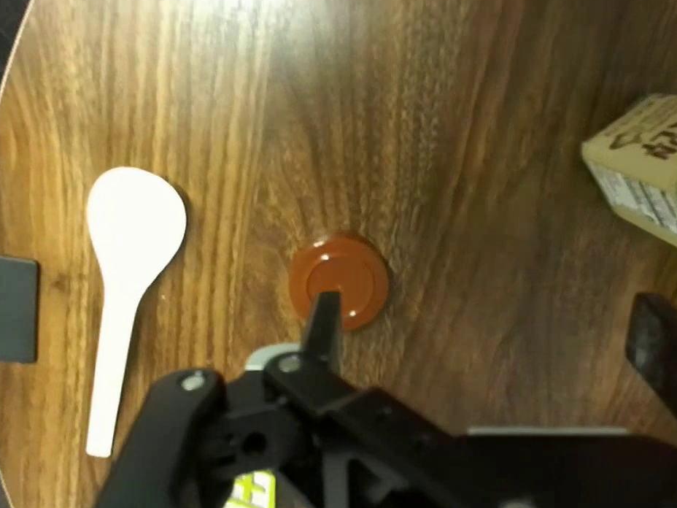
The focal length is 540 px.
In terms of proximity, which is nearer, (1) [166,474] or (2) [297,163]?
(1) [166,474]

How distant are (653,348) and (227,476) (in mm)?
113

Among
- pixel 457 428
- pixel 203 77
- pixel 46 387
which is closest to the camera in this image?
pixel 203 77

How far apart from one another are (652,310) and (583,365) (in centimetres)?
14.7

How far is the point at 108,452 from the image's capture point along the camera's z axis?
27.1 centimetres

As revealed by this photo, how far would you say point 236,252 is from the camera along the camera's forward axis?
24.2 cm

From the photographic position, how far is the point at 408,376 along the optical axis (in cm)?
26.9

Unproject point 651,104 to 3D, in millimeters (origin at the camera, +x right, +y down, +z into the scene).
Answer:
(130, -62, 212)

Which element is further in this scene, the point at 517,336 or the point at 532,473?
the point at 517,336

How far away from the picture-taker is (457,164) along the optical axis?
0.233 meters

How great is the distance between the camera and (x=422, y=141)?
0.751 ft

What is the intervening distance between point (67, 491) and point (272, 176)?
0.633ft

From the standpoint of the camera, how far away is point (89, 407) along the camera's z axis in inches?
10.46

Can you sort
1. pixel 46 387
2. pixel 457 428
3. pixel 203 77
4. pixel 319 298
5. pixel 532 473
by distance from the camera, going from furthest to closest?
pixel 457 428, pixel 46 387, pixel 203 77, pixel 319 298, pixel 532 473

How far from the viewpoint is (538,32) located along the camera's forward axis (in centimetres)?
21.6

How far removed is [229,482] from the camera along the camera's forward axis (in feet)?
0.375

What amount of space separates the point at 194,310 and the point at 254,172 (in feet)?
0.231

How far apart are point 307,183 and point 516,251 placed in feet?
0.339

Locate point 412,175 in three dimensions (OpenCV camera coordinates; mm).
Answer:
(33, -35, 234)

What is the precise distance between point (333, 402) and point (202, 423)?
2.4 cm

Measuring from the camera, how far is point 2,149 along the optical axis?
0.224 m

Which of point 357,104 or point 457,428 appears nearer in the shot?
point 357,104

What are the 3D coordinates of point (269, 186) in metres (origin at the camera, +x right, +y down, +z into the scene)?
(-0.029, -0.029, 0.233)
